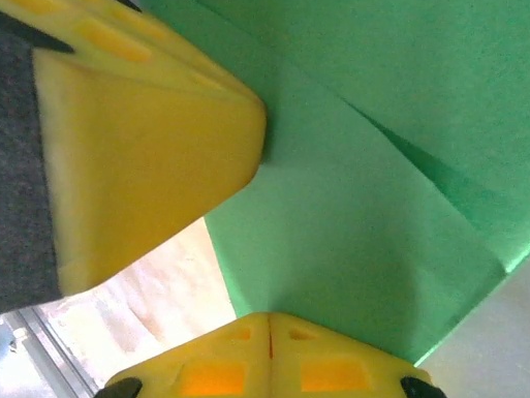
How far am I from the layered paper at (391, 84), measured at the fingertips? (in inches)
2.5 in

